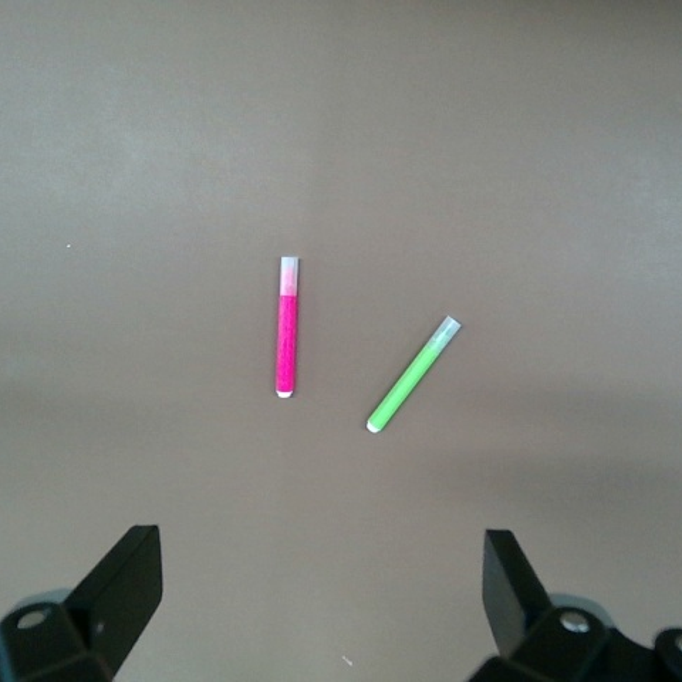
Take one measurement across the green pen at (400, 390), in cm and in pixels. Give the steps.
Real span ≈ 13.3 cm
Edge pixels: (370, 431), (454, 320)
Span in the image = √((454 − 370)² + (431 − 320)²) = 139 px
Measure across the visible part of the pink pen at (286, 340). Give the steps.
Real span ≈ 13.1 cm
Edge pixels: (284, 397), (290, 258)
Span in the image = √((290 − 284)² + (397 − 258)²) = 139 px
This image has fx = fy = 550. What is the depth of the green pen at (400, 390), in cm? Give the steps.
Distance from the camera = focal length × real span ÷ span in the image = 550 × 13.3 ÷ 139 = 52.6 cm
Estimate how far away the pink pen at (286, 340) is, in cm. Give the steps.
Distance from the camera = focal length × real span ÷ span in the image = 550 × 13.1 ÷ 139 = 51.8 cm
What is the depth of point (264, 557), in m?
0.565
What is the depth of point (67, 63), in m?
0.492
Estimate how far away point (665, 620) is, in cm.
56.5
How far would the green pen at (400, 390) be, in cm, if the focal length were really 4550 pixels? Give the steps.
Distance from the camera = focal length × real span ÷ span in the image = 4550 × 13.3 ÷ 139 = 435.4 cm
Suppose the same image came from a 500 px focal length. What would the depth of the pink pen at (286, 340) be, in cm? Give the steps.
Distance from the camera = focal length × real span ÷ span in the image = 500 × 13.1 ÷ 139 = 47.1 cm
